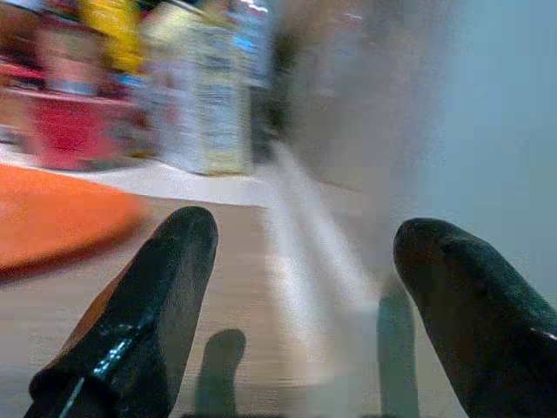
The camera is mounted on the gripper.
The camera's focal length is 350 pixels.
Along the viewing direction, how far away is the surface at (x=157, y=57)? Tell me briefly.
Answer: 17 inches.
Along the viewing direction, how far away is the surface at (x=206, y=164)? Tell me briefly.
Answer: 18 inches.
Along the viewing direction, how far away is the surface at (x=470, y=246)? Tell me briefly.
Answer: 3 inches.
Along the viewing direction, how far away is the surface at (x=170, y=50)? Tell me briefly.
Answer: 16 inches.
